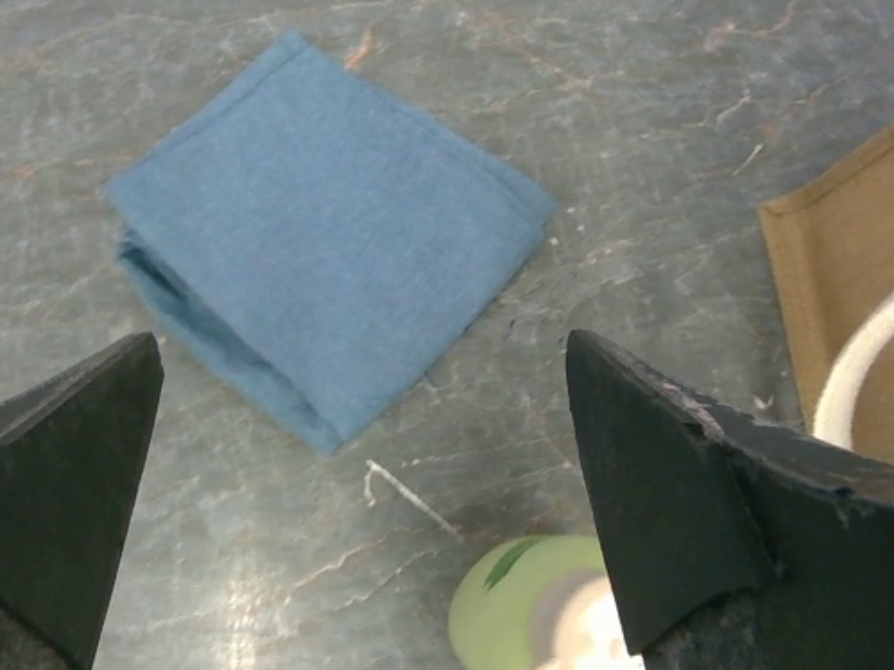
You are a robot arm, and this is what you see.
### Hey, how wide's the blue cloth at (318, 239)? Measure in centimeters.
21.9cm

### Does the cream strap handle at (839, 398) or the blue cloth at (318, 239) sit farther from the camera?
the blue cloth

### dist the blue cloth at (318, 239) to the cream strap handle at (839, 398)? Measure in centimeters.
28.2cm

